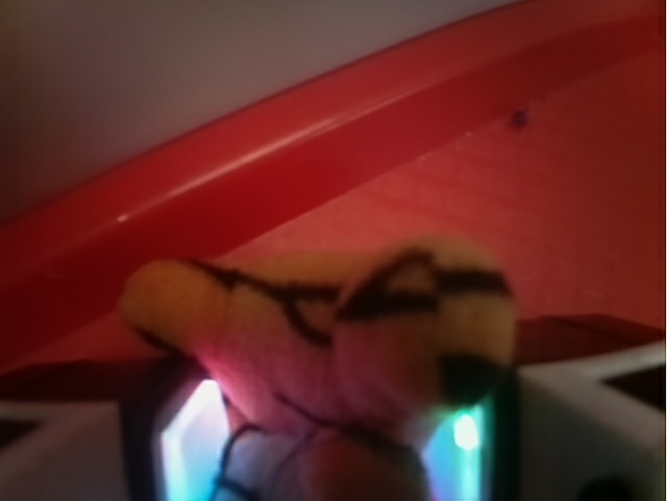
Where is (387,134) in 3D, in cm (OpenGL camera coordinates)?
(1.3, 2.3, -6.5)

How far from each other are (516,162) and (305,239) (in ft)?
0.173

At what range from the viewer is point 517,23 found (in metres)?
0.064

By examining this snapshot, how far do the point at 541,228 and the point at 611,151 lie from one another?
3.3 cm

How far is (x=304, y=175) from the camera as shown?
0.063 m

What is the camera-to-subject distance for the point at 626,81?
0.289 ft

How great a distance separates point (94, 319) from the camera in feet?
0.212

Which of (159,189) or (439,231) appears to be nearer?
(159,189)

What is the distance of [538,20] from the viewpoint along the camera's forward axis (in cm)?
6.5

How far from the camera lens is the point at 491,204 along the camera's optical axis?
0.075 meters

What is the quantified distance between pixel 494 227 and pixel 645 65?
8.4 cm

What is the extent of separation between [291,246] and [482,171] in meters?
0.046

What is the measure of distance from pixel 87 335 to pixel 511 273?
3.47 inches

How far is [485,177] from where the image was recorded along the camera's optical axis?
0.076 m

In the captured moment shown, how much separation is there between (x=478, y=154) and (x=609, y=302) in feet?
0.148

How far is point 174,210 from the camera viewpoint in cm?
5.4

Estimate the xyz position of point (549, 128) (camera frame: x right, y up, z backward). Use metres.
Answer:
(0.058, 0.031, -0.081)

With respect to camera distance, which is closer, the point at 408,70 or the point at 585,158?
the point at 408,70

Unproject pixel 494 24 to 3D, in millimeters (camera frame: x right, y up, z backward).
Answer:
(35, 46, -64)

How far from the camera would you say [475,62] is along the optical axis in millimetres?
62

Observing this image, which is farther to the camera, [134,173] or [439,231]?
[439,231]
